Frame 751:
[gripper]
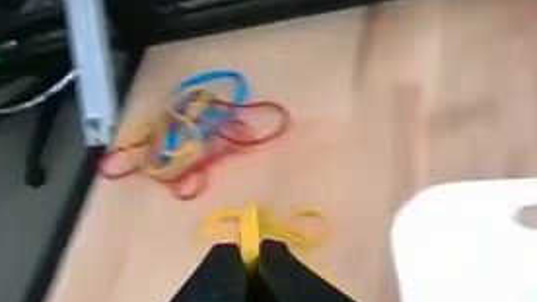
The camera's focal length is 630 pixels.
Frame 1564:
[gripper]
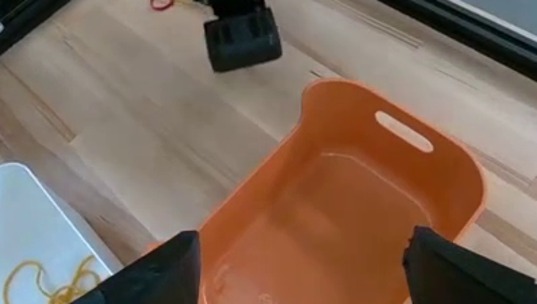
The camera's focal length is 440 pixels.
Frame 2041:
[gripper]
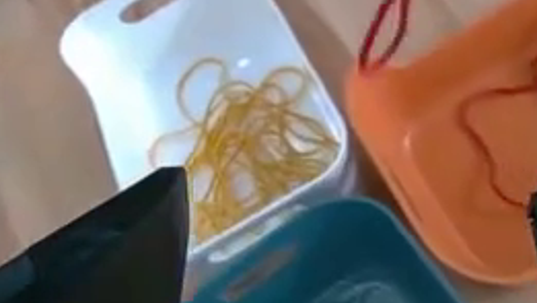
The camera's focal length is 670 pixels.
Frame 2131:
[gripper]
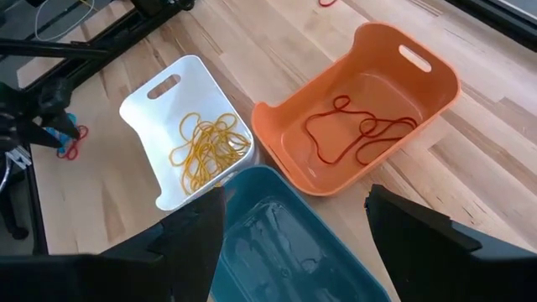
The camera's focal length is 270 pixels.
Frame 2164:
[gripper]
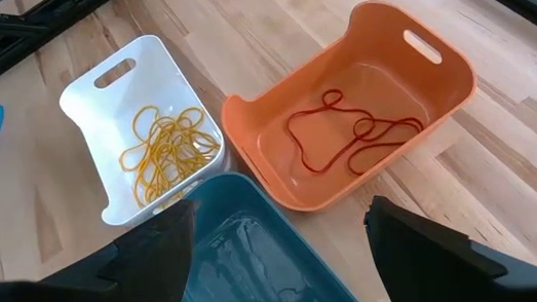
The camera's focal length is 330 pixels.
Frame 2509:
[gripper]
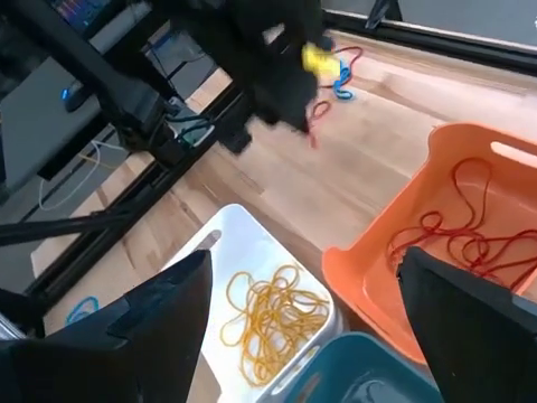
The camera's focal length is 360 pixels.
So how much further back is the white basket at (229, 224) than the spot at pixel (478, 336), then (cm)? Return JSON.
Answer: {"result_cm": 37.4}
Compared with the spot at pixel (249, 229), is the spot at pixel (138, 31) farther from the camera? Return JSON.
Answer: {"result": true}
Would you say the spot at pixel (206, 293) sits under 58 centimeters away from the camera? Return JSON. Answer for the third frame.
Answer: {"result": true}
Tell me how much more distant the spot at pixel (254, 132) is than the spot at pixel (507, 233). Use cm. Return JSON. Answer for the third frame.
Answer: {"result_cm": 8.5}
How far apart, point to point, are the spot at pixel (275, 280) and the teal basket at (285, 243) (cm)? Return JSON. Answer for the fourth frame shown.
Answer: {"result_cm": 4.4}
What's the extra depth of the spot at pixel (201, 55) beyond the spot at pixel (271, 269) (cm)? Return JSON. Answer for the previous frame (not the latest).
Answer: {"result_cm": 13.2}
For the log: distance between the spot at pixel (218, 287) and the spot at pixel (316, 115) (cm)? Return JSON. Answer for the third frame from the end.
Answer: {"result_cm": 25.3}
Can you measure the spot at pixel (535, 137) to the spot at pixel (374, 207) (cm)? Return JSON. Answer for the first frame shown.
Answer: {"result_cm": 9.2}
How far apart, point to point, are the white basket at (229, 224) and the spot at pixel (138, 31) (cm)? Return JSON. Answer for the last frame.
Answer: {"result_cm": 58.5}
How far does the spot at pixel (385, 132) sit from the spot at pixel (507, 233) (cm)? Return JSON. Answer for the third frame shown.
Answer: {"result_cm": 8.8}
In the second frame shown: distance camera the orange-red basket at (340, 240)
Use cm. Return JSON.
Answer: {"result_cm": 34.1}
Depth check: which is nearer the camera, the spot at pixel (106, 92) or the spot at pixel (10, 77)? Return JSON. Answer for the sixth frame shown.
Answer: {"result": "spot at pixel (106, 92)"}
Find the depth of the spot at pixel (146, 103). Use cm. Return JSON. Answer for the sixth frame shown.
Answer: {"result_cm": 53.8}
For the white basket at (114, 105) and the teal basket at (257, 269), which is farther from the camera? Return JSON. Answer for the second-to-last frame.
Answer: {"result": "white basket"}
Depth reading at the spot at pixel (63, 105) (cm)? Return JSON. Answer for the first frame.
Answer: {"result_cm": 207.3}
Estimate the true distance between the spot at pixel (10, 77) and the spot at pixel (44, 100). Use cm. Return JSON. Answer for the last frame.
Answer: {"result_cm": 232.4}
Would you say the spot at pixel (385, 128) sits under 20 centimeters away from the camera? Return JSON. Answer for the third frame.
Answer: {"result": false}
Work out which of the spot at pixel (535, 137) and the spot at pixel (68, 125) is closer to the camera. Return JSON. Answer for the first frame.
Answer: {"result": "spot at pixel (535, 137)"}
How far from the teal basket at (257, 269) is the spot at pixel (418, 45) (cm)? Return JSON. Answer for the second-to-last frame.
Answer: {"result_cm": 27.5}
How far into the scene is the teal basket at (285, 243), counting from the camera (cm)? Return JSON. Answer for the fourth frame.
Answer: {"result_cm": 33.5}
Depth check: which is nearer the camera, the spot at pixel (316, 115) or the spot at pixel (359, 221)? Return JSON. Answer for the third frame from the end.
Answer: {"result": "spot at pixel (359, 221)"}
